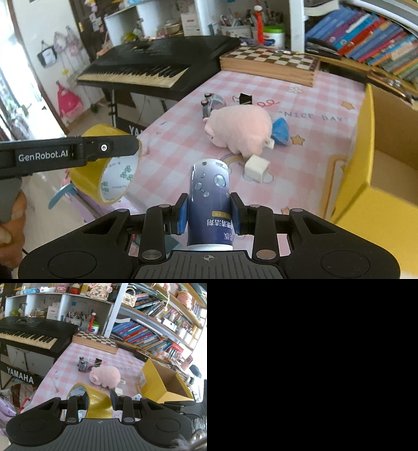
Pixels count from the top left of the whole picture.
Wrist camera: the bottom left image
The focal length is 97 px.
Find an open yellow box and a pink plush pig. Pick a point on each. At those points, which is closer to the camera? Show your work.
Open yellow box: at (166, 381), depth: about 46.4 cm
Pink plush pig: at (105, 376), depth: about 31.6 cm
Depths: 31.6 < 46.4
Closer: pink plush pig
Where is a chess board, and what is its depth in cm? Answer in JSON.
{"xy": [97, 340], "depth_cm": 58.0}
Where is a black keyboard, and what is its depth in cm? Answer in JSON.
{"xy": [32, 330], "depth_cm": 47.8}
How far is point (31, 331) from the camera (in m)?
0.47
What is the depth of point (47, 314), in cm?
65.6
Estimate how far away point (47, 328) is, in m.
0.53
